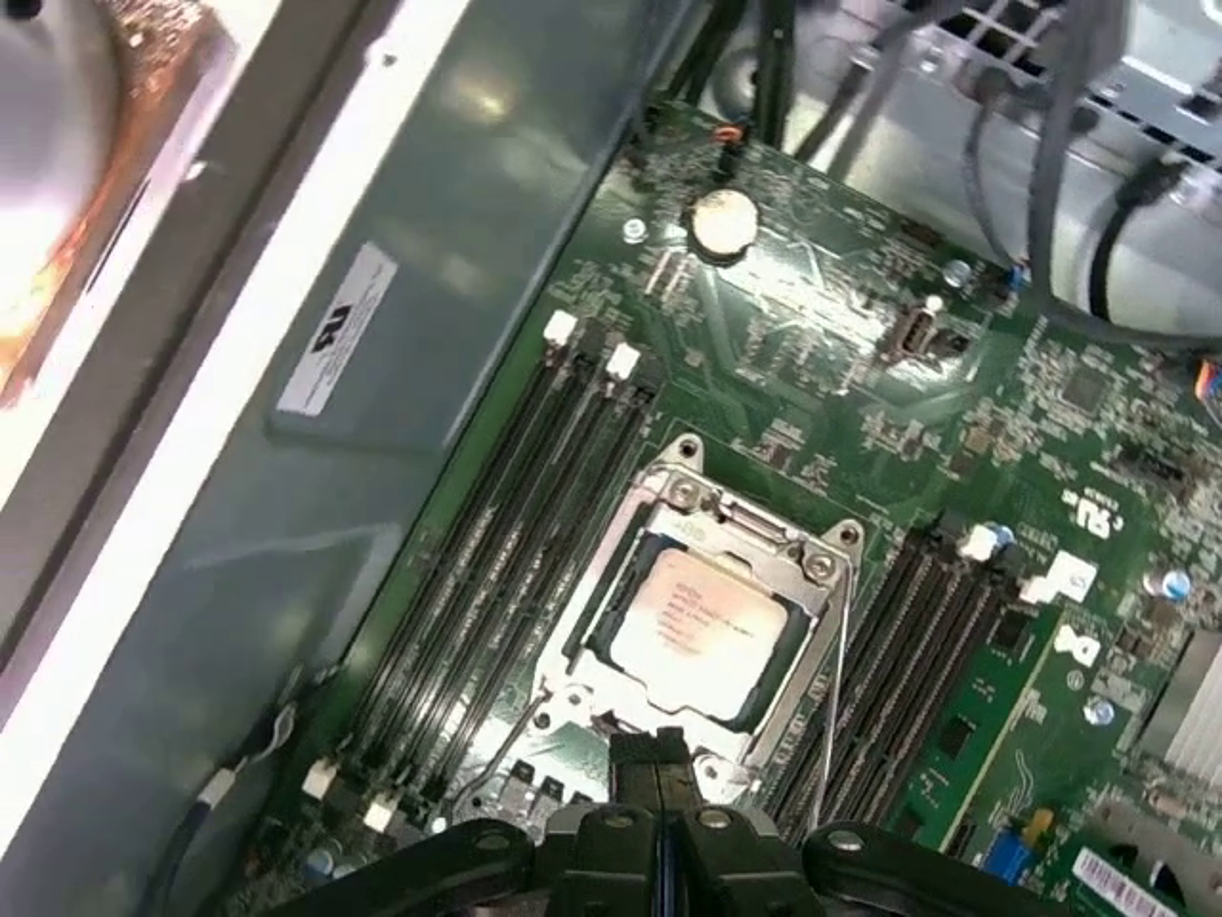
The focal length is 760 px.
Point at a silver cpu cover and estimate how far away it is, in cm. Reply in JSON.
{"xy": [707, 606], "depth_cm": 22.3}
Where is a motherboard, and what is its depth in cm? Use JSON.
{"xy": [787, 495], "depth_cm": 23.2}
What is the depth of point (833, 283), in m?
0.234
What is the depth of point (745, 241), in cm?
22.9
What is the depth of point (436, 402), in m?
0.198
